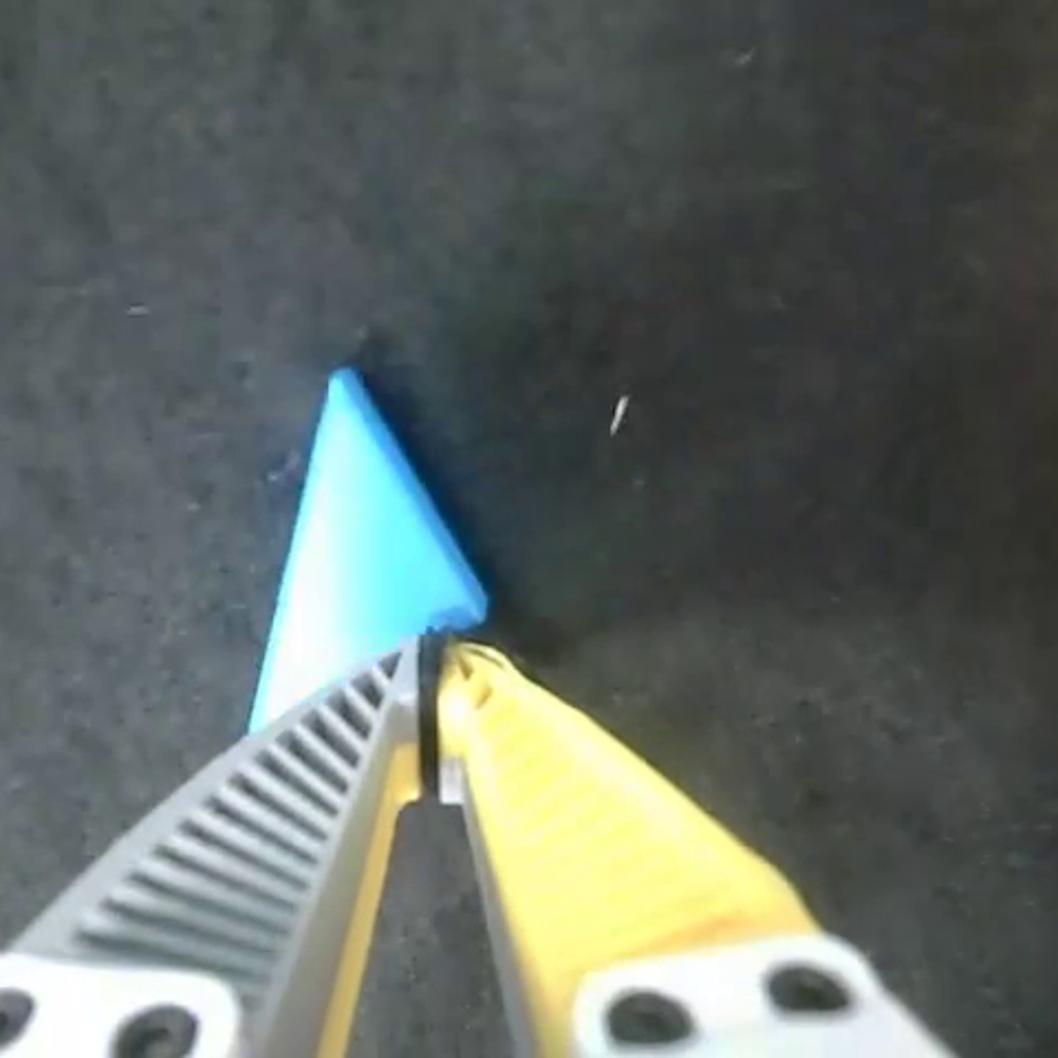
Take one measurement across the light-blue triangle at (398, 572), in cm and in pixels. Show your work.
Actual span ≈ 2.4 cm
Opposite edges: (290, 547), (483, 592)
Span in pixels = √((483 - 290)² + (592 - 547)²) = 198 px
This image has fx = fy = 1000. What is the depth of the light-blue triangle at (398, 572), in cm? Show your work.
Distance from the camera = focal length · actual span / span in pixels = 1000 · 2.4 / 198 = 12.1 cm
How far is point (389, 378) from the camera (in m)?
0.119
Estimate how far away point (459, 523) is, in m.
0.124
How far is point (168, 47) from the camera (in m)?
0.109
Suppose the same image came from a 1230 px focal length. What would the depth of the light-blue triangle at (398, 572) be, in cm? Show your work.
Distance from the camera = focal length · actual span / span in pixels = 1230 · 2.4 / 198 = 14.9 cm
